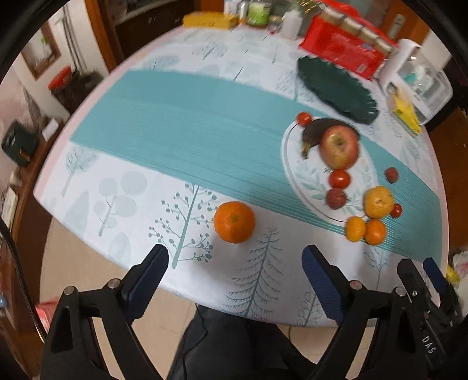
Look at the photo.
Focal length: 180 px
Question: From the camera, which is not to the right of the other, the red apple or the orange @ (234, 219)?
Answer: the orange

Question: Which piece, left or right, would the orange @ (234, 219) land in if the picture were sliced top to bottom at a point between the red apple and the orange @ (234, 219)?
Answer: left

